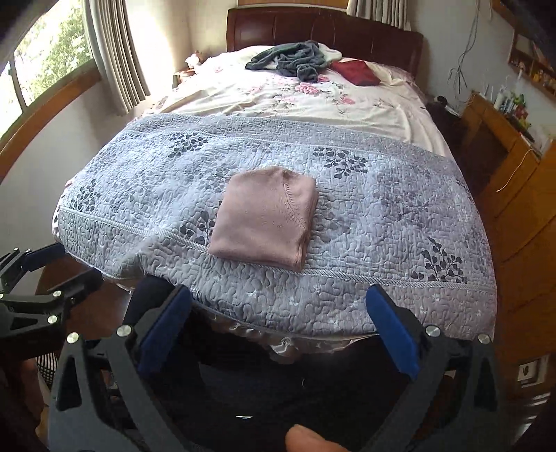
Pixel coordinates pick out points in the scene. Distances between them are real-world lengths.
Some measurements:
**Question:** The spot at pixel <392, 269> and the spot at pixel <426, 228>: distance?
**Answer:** Approximately 19.5 centimeters.

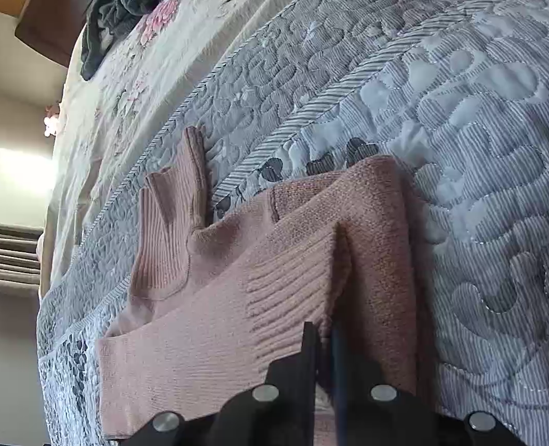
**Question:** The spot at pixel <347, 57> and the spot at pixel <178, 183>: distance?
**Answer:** Approximately 23.0 centimeters.

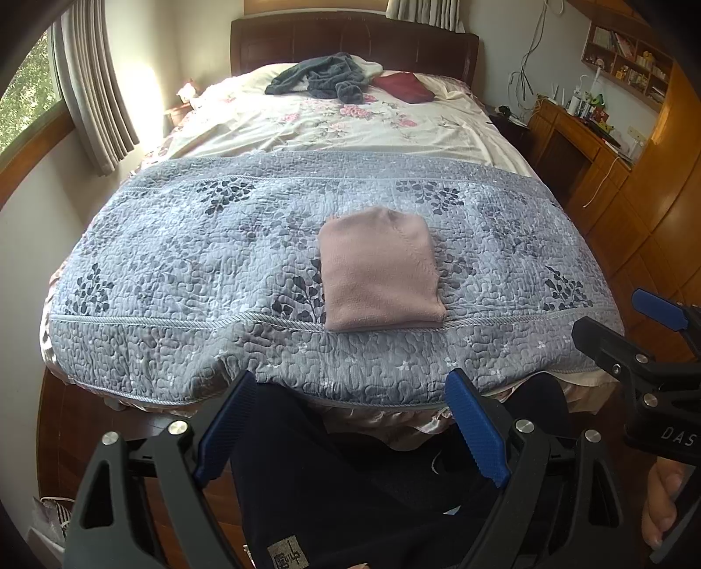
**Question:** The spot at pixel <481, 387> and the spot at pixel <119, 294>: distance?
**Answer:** Approximately 78.0 centimeters.

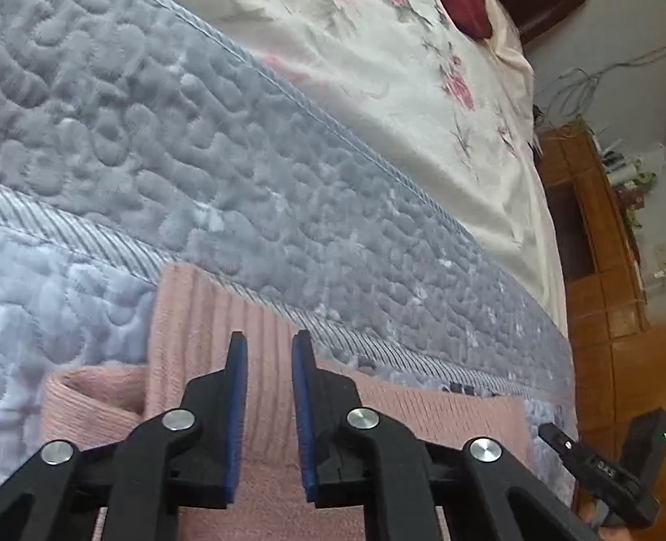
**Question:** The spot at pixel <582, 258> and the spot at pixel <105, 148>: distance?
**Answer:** Approximately 206.3 centimeters.

